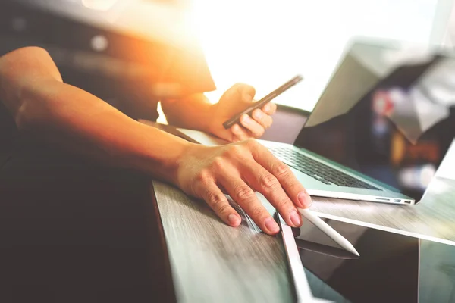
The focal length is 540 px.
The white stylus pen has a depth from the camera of 550 mm.
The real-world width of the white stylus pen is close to 8 mm.
